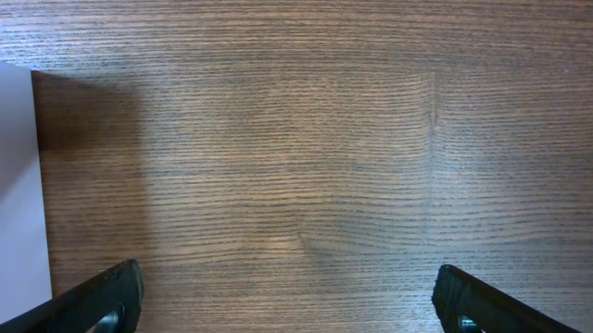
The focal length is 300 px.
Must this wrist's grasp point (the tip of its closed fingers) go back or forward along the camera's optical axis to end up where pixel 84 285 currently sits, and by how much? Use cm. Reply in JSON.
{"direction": "back", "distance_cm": 2.1}

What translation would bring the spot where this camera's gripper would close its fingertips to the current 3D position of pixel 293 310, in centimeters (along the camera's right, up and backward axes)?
(0.0, -5.0, -8.0)

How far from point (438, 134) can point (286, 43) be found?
10.0 centimetres

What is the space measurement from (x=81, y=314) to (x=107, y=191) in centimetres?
11.4

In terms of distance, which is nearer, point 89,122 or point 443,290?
point 443,290

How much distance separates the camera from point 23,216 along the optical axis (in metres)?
0.15

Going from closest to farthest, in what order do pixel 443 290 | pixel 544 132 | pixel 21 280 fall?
pixel 443 290, pixel 21 280, pixel 544 132

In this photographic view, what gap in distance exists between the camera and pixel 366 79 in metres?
0.17

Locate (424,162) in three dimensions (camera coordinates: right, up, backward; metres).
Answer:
(0.075, 0.002, -0.172)

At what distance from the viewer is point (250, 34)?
0.16 m

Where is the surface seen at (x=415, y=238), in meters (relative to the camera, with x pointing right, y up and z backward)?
(0.071, -0.043, -0.175)

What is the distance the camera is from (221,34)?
0.16 metres

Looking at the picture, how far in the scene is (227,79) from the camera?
0.539 ft

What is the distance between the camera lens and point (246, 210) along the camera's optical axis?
170 mm

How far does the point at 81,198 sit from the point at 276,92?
0.405ft

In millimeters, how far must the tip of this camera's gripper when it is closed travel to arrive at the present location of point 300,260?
81

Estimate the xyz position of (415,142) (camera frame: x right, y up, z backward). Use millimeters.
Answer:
(69, 13, -171)

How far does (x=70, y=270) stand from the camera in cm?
16.8

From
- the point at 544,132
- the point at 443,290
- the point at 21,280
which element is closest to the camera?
the point at 443,290

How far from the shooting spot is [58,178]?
0.16 m

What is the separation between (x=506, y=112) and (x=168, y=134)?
0.632 ft

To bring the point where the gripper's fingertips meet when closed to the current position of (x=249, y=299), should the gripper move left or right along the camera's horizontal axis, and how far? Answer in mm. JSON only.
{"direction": "left", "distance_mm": 25}

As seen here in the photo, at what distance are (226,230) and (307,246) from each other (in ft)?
0.15

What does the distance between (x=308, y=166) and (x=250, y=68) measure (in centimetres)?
6.3

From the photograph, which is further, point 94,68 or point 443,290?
point 94,68

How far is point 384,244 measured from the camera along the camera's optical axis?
0.17 metres
